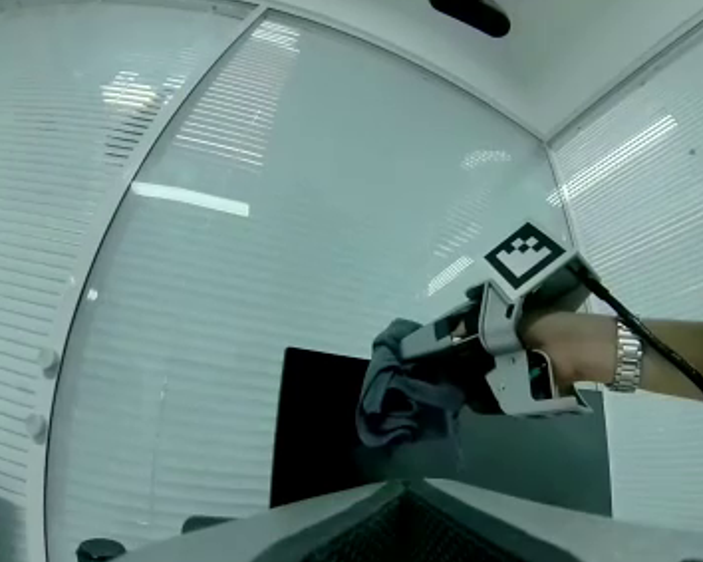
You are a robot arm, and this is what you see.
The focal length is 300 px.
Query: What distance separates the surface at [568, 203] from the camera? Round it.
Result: 41 inches.
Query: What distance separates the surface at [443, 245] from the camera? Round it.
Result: 28 inches.
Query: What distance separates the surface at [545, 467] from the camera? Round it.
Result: 14 inches.
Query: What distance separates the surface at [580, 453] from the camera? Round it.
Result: 15 inches.
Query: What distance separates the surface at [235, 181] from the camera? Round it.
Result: 24 inches.
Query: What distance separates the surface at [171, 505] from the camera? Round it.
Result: 13 inches.
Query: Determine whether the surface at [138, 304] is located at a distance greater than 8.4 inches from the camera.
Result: Yes.
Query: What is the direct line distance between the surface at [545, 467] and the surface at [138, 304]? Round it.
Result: 28 inches.
